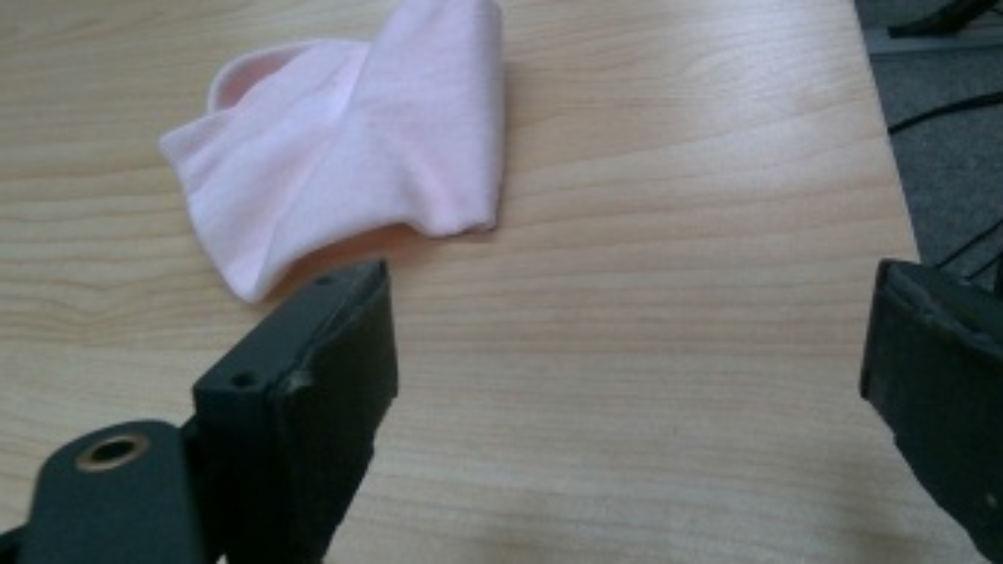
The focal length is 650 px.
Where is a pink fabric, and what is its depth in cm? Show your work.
Location: (345, 143)
Edge pixels: (188, 194), (502, 96)
Size in the image = √((502 − 188)² + (194 − 96)²) = 329 px
Physical size ≈ 9.6 cm
Depth = focal length × physical size ÷ size in the image = 650 × 9.6 ÷ 329 = 19.0 cm
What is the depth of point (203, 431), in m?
0.065
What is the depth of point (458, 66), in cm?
18.4
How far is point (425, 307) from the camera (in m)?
0.156
